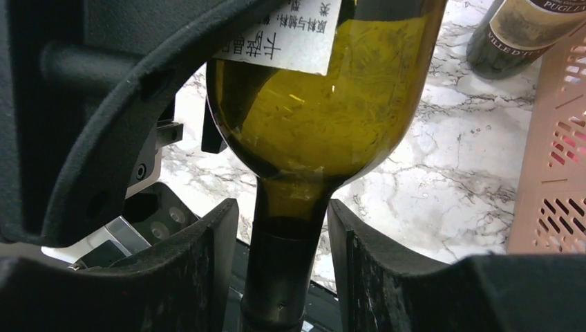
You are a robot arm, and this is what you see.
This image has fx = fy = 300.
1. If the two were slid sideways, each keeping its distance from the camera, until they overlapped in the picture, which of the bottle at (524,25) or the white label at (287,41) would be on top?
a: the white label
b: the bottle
a: the white label
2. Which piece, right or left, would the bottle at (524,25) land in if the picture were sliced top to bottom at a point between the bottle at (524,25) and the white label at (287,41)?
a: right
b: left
a: right
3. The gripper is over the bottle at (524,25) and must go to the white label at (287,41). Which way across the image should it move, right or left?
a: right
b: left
b: left
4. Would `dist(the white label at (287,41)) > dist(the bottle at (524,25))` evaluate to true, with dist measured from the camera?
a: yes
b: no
b: no
